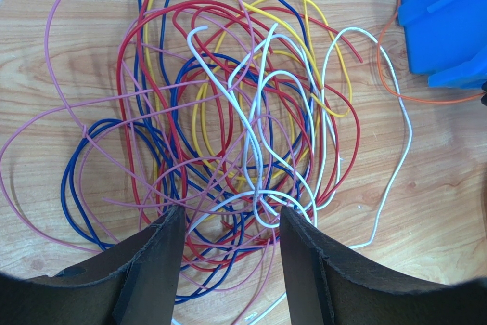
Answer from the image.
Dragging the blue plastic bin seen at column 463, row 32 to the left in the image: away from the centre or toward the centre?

toward the centre

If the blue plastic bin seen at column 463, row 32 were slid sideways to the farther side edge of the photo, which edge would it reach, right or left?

left

